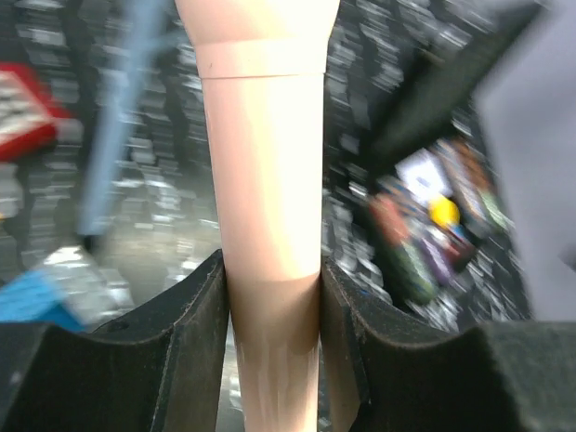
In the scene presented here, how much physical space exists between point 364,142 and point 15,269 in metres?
0.458

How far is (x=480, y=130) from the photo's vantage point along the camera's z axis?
753 mm

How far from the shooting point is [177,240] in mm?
391

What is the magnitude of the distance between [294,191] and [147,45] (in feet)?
1.337

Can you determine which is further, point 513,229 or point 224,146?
point 513,229

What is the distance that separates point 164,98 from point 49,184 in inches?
6.16

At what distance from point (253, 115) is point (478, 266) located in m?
0.673

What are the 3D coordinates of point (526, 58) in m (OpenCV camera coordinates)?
(0.460, -0.303, 0.709)

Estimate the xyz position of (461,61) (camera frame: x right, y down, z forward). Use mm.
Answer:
(228, -203, 481)

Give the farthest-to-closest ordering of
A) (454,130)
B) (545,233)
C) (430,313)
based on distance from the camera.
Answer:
(545,233) → (454,130) → (430,313)

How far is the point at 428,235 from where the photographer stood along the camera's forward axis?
1.765 ft

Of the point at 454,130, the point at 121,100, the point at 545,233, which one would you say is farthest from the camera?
the point at 545,233

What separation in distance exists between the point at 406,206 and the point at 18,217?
1.532 ft

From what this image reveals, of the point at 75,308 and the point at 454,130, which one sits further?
the point at 454,130

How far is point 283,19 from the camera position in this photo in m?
0.084

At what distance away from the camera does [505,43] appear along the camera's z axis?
539 mm

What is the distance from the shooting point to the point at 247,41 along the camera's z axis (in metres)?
0.084

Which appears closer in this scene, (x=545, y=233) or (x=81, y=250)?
(x=81, y=250)

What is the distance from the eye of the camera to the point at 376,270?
1.731 feet

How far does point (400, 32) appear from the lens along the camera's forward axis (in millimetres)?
684

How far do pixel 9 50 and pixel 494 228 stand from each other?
72.0 centimetres

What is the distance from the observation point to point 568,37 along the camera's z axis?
0.654 metres

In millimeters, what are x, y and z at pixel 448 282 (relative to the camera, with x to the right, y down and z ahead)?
(239, 100, 546)
